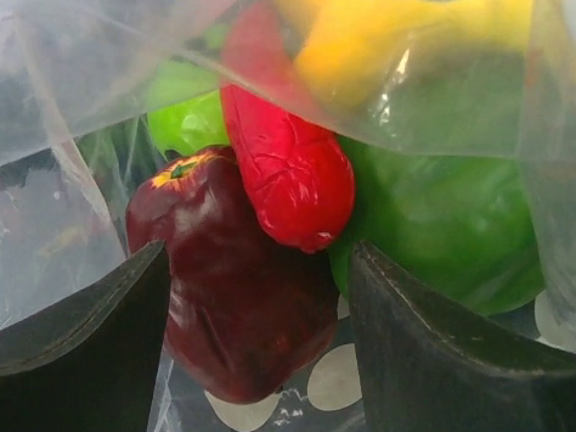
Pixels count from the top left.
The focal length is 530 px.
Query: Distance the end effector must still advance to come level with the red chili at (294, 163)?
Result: 13 millimeters
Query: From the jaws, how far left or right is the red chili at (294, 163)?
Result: right: 16 millimeters
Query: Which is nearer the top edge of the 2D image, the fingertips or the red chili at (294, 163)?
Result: the red chili at (294, 163)
